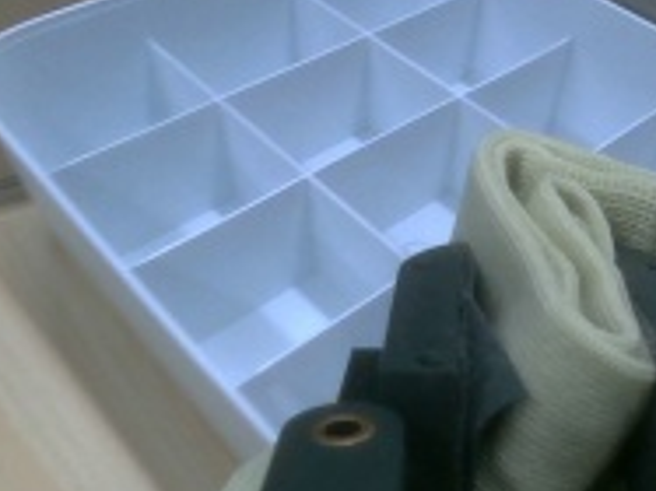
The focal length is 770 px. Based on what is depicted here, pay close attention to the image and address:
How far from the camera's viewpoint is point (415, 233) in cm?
34.2

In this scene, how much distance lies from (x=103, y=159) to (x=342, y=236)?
0.316 feet

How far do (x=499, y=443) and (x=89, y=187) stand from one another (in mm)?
260

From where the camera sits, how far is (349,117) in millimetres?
374

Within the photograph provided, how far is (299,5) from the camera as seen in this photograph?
0.384 meters

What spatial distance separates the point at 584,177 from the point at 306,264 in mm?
218

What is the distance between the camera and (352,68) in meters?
0.359

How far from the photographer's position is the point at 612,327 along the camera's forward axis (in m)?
0.079

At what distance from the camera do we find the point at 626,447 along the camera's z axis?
0.263ft

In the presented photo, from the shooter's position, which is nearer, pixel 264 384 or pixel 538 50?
pixel 264 384

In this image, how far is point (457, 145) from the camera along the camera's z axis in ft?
1.096

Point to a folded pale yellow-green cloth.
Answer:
[563,310]

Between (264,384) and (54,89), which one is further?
(54,89)

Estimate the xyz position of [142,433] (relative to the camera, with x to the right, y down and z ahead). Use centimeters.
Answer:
(-6.5, 6.8, 28.9)

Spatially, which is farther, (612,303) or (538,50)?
(538,50)

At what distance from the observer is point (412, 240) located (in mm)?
338

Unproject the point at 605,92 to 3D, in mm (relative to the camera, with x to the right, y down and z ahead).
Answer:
(129, -72, 340)

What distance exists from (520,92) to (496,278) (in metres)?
0.272
